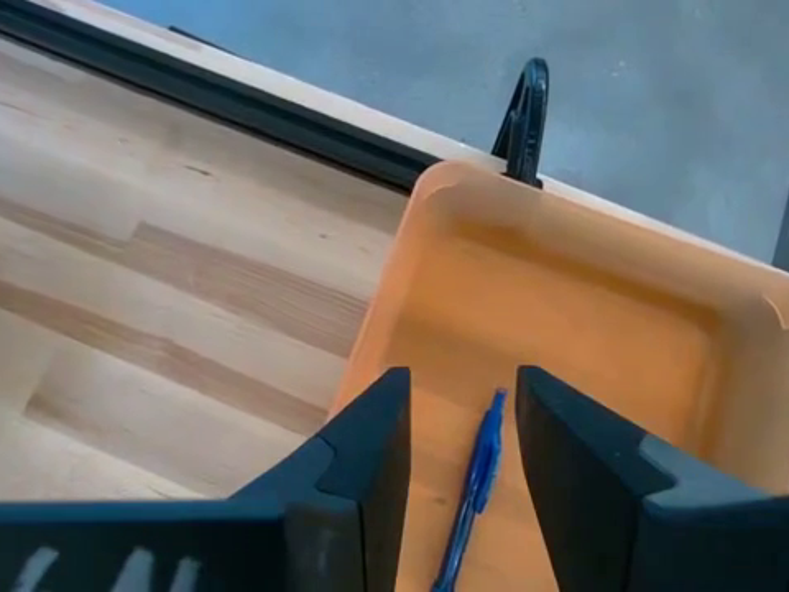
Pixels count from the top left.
> How far do the fingertips need to slide left or right to match up with the orange bin at column 590, row 329? I need it in cm. Number only. Use signs: + is right.
8.3
> Move the jaws to point at the blue pen at column 477, row 477: how far each way? I need it in cm. Number only. Positive means right and down.
[1.8, 12.2]
> What is the depth gap between the gripper fingertips and the blue pen at column 477, row 477, along the approach direction only? I need it in cm. Number only.
12.1
